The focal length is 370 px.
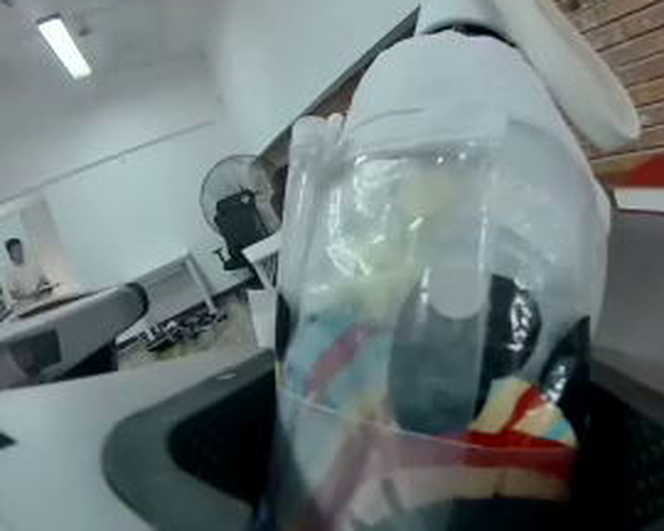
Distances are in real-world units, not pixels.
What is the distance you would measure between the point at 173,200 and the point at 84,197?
3.617 ft

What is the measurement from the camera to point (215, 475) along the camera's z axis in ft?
0.285

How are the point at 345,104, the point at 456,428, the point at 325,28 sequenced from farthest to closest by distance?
1. the point at 345,104
2. the point at 325,28
3. the point at 456,428

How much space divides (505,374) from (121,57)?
5447 mm

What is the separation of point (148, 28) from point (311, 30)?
300.5 cm

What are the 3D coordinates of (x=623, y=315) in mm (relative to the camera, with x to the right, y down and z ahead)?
(340, 81, 370)

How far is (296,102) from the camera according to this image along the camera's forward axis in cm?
242.3

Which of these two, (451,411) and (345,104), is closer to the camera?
(451,411)

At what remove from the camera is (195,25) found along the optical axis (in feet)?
12.673

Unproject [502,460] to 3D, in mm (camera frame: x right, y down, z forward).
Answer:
(34, 44, 74)

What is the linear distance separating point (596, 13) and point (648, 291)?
78.1 centimetres

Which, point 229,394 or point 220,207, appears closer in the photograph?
point 229,394

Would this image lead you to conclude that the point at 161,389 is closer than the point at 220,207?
Yes

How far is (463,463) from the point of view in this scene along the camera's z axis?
7.6 centimetres

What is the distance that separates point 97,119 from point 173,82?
1067 millimetres

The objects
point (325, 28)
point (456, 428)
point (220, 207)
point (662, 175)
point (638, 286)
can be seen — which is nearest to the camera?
point (456, 428)

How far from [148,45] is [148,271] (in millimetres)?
2704

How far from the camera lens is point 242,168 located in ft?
13.298

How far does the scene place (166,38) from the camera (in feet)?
12.999

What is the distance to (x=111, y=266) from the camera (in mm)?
4493

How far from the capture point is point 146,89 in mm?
4380

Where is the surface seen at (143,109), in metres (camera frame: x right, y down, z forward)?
(-2.473, -1.820, 4.406)

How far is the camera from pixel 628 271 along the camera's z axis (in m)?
0.425
